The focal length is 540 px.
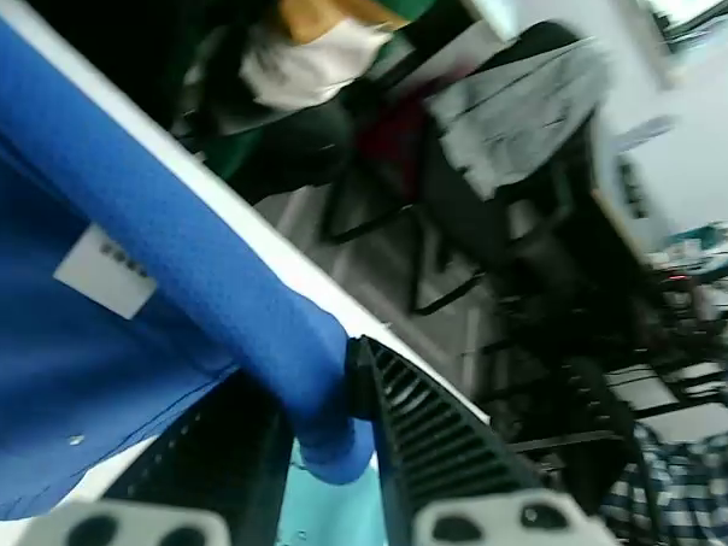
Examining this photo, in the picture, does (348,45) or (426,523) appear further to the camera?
(348,45)

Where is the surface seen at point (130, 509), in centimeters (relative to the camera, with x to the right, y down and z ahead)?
(-3.2, 3.2, 7.5)

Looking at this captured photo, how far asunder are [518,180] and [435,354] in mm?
684

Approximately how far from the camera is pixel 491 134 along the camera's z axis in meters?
1.845

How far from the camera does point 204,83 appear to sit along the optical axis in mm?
750

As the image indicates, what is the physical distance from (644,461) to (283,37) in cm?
130.1

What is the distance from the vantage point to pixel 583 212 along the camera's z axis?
6.231 ft

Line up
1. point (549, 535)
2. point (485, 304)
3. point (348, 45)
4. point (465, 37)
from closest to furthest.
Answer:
1. point (549, 535)
2. point (348, 45)
3. point (465, 37)
4. point (485, 304)

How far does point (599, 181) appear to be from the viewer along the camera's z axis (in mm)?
1719

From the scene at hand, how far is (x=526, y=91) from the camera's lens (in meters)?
1.741

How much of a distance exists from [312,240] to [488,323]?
3.161 ft

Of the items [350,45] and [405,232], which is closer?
[350,45]

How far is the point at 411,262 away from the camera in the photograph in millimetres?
2069

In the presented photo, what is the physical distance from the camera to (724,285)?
1.769 metres

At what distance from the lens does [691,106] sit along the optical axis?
216.4cm

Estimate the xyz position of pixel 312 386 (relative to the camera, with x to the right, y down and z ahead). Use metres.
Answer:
(-0.011, 0.025, 0.119)

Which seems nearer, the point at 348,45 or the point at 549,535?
the point at 549,535

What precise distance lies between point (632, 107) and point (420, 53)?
96.9 centimetres

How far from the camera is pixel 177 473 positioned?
89 mm

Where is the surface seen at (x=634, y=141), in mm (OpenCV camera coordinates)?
(1124, -546, 2257)

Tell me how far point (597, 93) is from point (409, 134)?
2.011 feet

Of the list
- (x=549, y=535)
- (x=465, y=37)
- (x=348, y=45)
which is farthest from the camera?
(x=465, y=37)

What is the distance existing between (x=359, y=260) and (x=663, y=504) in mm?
1097
